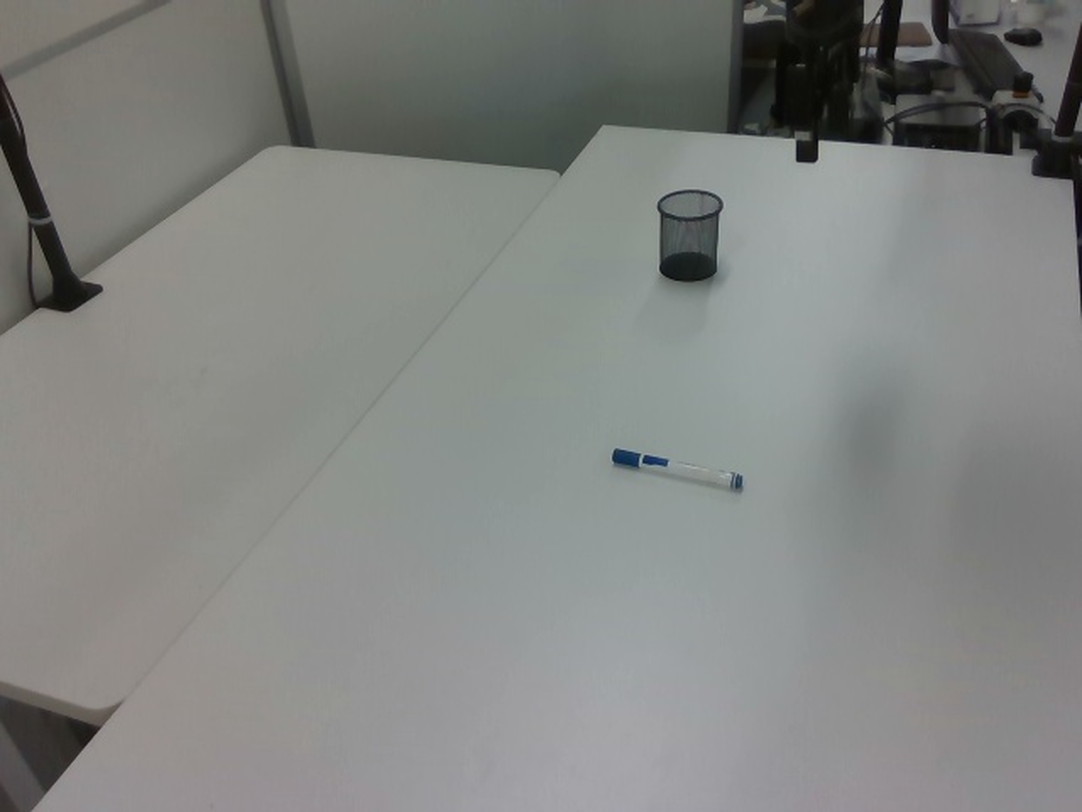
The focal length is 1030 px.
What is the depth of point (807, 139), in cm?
104.0
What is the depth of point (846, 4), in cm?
98.2
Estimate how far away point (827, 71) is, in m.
1.028
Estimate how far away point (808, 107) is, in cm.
100.4
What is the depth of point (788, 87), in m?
1.007
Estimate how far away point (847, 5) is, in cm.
98.4
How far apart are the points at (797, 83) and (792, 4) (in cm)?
7.8
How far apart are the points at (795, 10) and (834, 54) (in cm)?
6.6
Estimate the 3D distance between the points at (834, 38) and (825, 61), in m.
0.027
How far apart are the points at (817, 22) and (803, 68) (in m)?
0.045
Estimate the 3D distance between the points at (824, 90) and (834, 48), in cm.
4.6
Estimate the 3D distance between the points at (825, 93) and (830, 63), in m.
0.032
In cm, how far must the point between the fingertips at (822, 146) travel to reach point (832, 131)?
4.3
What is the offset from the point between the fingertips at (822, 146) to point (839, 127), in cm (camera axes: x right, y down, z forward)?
2.5, -2.6, 2.4
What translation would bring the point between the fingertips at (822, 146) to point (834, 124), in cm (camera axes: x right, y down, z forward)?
2.0, -3.0, 2.5
